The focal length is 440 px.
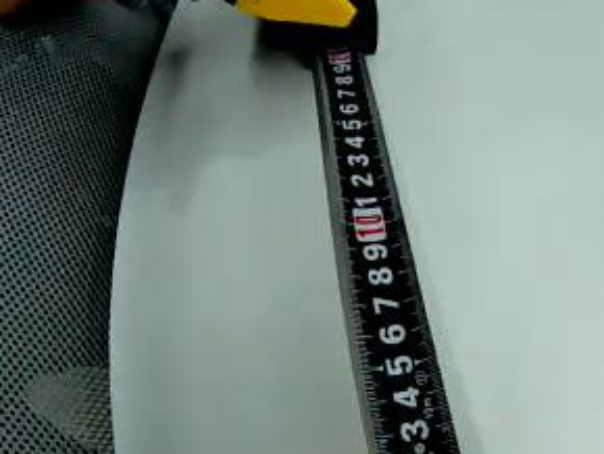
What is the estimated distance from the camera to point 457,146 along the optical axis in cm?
16.8

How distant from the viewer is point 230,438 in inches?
5.65

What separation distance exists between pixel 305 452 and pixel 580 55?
0.214 meters

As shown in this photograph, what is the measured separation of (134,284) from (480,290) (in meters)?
0.147

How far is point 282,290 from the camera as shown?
0.535ft

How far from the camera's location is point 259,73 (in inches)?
9.06

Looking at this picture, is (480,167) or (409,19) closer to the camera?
(480,167)

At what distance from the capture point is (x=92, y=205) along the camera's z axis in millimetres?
237

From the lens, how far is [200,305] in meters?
0.173

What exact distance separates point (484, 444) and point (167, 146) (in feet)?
0.659

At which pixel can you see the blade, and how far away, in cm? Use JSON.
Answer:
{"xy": [373, 267], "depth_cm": 13.6}

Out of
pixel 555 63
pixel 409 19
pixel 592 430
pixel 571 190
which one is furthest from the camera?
pixel 409 19

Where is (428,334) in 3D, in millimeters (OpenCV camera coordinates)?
(36, 31, 120)

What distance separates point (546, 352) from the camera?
0.396 ft

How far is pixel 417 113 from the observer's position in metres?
0.182

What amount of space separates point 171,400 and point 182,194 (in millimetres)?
93

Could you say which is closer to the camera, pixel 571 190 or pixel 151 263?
pixel 571 190

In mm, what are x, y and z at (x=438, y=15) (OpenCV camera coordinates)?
(66, -117, 213)
